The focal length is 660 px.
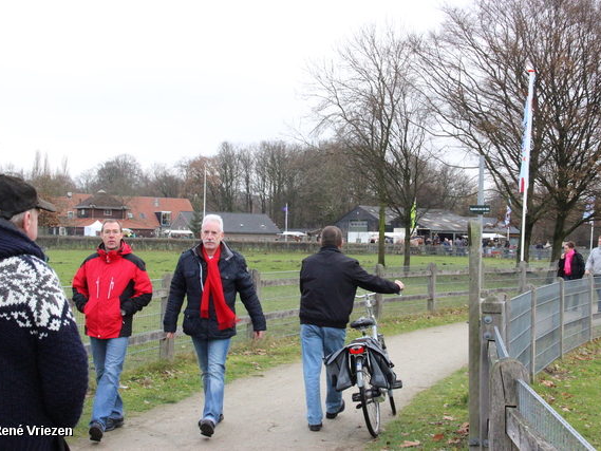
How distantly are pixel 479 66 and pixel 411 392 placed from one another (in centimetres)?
1802

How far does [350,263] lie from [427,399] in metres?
2.21

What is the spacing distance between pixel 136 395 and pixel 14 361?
5348mm

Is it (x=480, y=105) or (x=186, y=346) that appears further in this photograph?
(x=480, y=105)

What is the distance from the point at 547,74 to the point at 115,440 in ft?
67.1

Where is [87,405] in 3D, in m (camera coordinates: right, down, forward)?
(-2.29, 1.93, 7.13)

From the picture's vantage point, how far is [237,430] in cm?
634

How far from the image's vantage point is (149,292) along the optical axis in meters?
6.31

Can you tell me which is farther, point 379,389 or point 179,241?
point 179,241

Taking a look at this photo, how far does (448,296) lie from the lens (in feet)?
59.0

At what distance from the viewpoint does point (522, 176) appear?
18.8 m

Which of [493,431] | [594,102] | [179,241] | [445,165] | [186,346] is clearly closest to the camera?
[493,431]

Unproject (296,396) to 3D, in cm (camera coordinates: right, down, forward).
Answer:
(-5, 202, 780)

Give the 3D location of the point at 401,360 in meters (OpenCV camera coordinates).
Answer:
(1.60, 2.13, 10.40)

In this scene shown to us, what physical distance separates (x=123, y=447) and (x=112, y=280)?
1.47 metres

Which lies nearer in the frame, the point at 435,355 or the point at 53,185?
the point at 435,355

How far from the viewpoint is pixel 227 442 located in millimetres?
5957

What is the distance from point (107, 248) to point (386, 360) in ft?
9.16

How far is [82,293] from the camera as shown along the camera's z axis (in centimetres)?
624

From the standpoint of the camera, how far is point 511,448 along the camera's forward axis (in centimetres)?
351

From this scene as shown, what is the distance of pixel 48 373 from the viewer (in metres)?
2.51

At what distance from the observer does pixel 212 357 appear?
612cm

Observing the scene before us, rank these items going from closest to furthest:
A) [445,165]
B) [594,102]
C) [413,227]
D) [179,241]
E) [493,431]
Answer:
1. [493,431]
2. [594,102]
3. [445,165]
4. [413,227]
5. [179,241]
